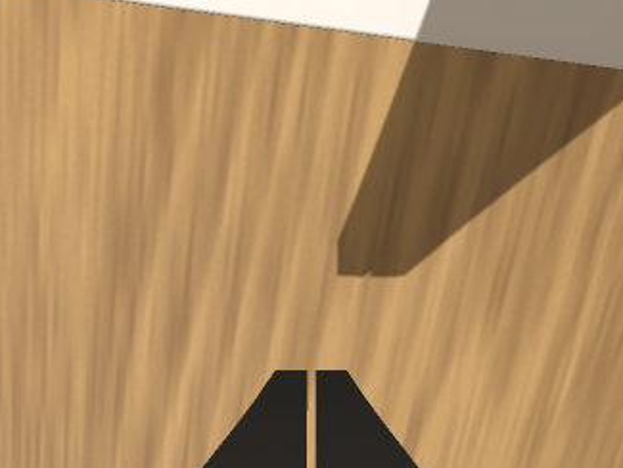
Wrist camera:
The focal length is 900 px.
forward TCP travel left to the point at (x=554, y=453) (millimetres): 10
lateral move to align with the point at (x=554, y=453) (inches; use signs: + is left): -1.5
